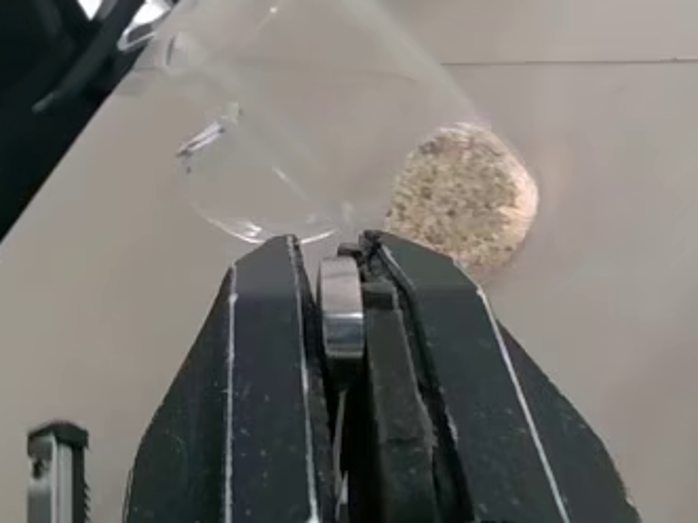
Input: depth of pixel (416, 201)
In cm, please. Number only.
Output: 29
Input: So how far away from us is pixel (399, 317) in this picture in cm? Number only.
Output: 8
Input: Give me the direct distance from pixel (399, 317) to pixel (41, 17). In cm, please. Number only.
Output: 110
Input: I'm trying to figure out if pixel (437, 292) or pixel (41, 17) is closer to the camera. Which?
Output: pixel (437, 292)
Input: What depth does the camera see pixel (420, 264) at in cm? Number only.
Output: 8
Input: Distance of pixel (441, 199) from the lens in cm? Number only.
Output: 29
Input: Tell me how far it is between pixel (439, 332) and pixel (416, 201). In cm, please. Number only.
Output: 22
